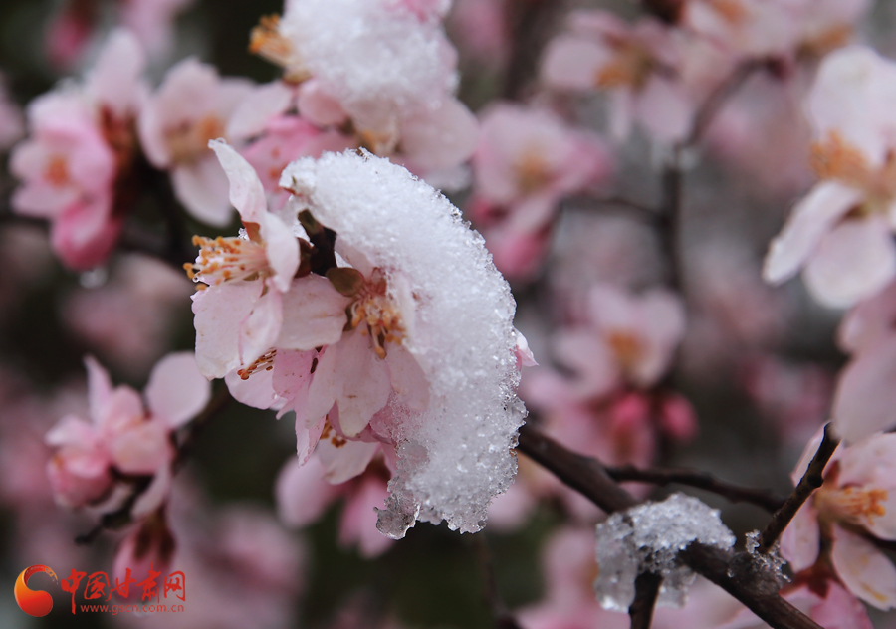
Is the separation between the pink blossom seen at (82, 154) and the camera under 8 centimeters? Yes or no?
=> no
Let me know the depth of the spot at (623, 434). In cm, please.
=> Along the camera's viewing axis, the spot at (623, 434) is 17.5 centimeters out.
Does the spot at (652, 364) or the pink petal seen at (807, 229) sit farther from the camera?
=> Ranking the spot at (652, 364) and the pink petal seen at (807, 229) by depth, the farther comes out as the spot at (652, 364).
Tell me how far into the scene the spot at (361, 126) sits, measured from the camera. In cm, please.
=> The spot at (361, 126) has a depth from the camera of 10.7 centimeters.
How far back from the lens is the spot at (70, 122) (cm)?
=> The distance from the camera to the spot at (70, 122) is 13.6 centimeters.
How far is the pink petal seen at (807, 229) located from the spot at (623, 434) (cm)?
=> The distance separating the pink petal seen at (807, 229) and the spot at (623, 434) is roughly 6.2 centimeters.
